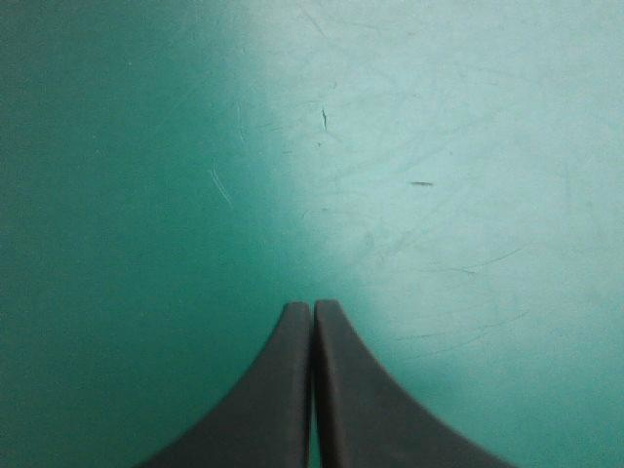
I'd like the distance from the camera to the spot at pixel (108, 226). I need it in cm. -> Approximately 21.1 cm.
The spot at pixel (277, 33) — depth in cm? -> Approximately 22.1 cm.
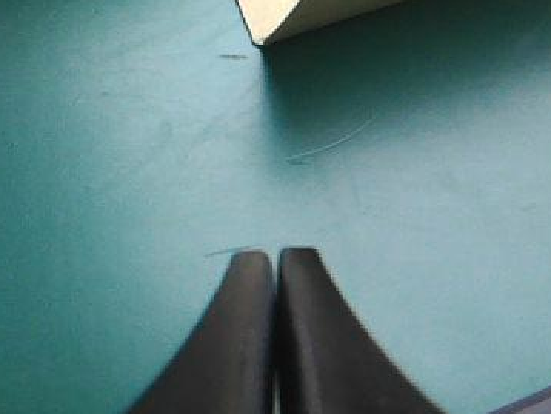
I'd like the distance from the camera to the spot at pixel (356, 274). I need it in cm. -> Approximately 24.3 cm.
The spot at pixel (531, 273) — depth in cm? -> Approximately 25.2 cm.
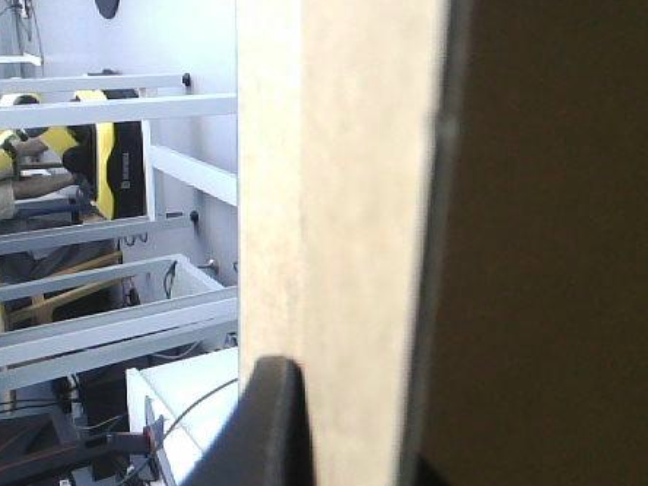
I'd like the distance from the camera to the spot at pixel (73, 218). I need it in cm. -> Approximately 384.5 cm.
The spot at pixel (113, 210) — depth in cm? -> Approximately 359.7 cm.
